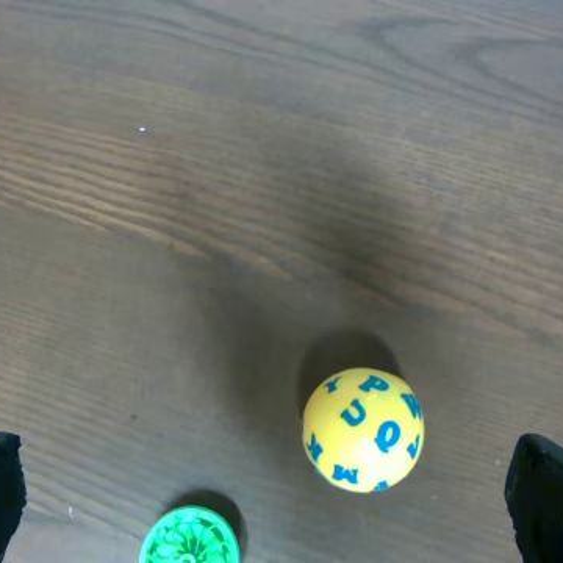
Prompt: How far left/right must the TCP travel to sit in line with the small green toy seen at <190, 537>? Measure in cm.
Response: 3.5 centimeters left

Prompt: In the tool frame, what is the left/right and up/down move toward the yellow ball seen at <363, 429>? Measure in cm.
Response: 5.2 centimeters right, then 10.2 centimeters down

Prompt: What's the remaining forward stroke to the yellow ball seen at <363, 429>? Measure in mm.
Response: 122 millimeters

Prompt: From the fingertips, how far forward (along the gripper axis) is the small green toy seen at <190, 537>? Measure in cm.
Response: 10.8 centimeters

